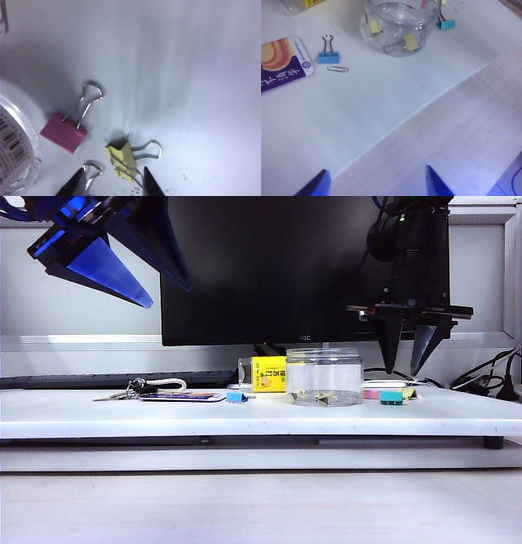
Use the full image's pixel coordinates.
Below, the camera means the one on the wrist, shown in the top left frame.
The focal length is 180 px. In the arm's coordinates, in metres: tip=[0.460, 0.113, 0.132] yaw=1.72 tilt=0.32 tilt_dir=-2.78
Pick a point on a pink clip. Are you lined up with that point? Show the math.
Pink clip: at (65, 131)
Spot straight below the gripper: (124, 137)
Error right in the image ~ -0.041 m
Error up in the image ~ 0.005 m
Image right, in the arm's axes = (cos(yaw), sin(yaw)) = (cos(1.72), sin(1.72)) = (-0.149, 0.989)
Image up, in the arm's axes = (-sin(yaw), cos(yaw)) = (-0.989, -0.149)
Move = error right * image right + error up * image up = -0.041 * (-0.149, 0.989) + 0.005 * (-0.989, -0.149) = (0.001, -0.041) m
Target = tip + move = (0.460, 0.113) + (0.001, -0.041) = (0.461, 0.072) m
Length of the move = sqrt(0.001**2 + (-0.041)**2) = 0.041 m
Lined up (within 0.02 m)? 0.041 >= 0.02, so no
